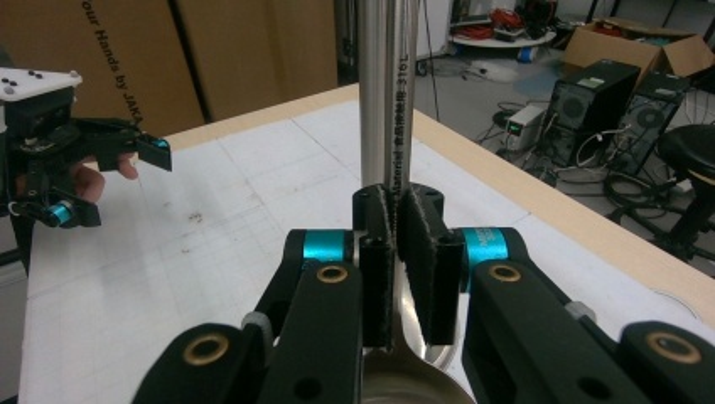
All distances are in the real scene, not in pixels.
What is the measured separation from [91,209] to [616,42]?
2513 mm

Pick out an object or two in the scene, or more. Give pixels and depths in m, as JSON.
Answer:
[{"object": "shaft", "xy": [403, 108], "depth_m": 0.095}]

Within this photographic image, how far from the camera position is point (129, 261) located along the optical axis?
390 mm

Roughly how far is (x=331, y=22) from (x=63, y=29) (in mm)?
1229

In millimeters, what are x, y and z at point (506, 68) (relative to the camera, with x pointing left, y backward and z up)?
(-1029, -2507, 918)

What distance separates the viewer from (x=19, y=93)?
0.279 m

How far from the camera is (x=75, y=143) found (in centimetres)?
33.4

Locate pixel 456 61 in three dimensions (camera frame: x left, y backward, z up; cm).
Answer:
(-71.6, -263.8, 101.2)

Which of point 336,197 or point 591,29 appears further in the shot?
point 591,29

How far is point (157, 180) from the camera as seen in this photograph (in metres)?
0.504

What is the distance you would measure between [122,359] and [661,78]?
1.897 metres

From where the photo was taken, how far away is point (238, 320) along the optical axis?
0.330 m

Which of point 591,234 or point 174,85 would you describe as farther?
point 174,85

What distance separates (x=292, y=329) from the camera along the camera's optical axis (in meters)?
0.055

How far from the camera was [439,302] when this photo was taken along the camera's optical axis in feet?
0.263

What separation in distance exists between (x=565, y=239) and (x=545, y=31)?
111.27 inches

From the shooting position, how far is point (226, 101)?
1.968 metres

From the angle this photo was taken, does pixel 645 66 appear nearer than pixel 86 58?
No
